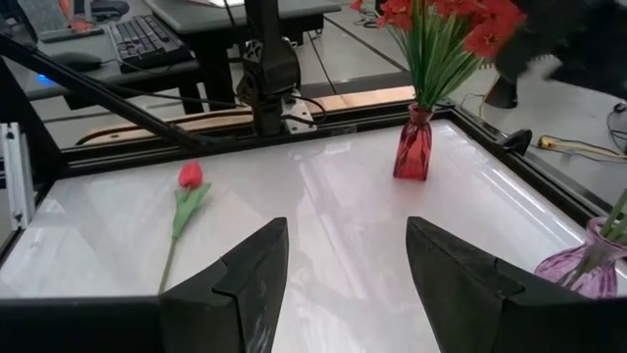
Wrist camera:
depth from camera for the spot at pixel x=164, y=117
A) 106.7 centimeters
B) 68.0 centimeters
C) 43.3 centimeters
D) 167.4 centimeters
B
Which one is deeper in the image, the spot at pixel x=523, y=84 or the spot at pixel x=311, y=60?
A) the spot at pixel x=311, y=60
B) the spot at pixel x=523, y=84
A
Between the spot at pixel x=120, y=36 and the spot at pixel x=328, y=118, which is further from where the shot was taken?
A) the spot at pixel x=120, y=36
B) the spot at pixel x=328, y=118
A
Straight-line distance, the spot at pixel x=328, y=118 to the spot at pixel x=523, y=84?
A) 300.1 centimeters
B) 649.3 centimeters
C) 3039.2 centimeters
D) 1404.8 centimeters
A
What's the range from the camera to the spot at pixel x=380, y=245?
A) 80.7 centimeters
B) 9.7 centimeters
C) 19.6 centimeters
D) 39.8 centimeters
D
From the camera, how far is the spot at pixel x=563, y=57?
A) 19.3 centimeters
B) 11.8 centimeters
A
